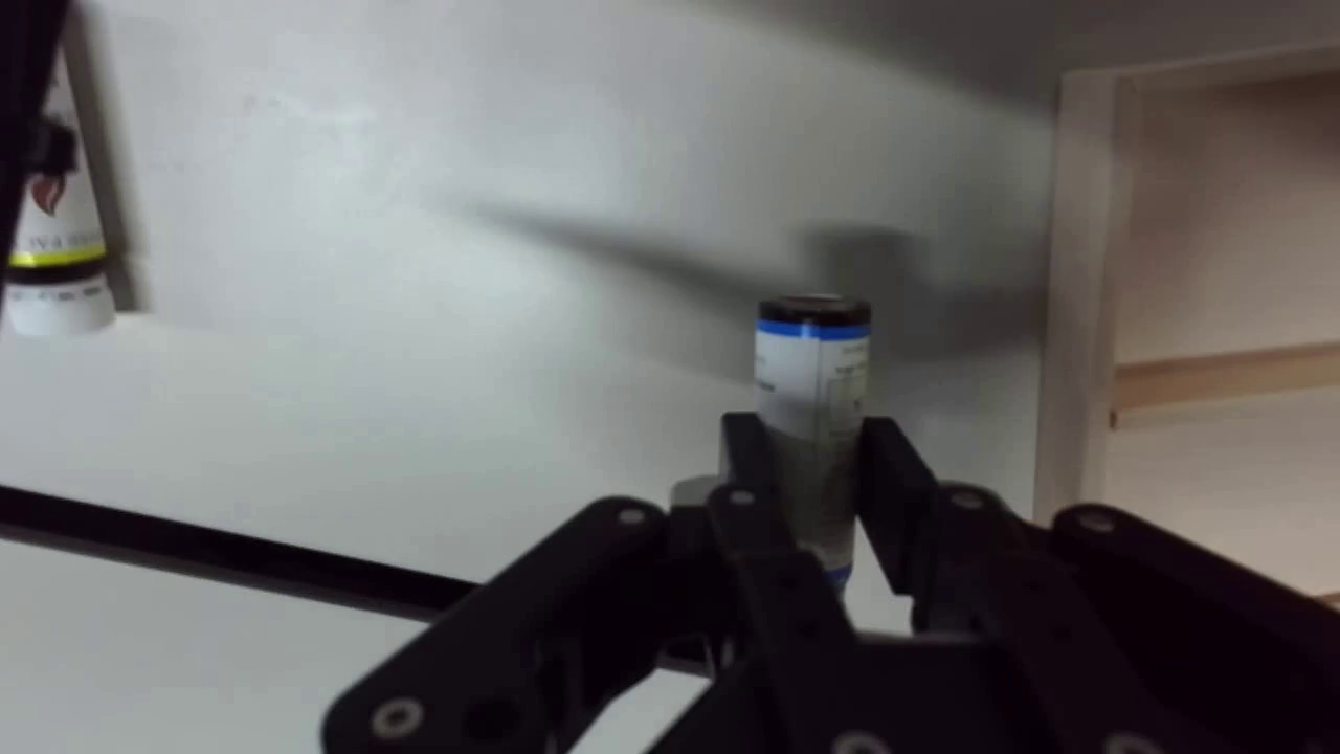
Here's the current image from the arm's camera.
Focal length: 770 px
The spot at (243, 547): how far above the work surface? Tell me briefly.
Its height is 0.0 cm.
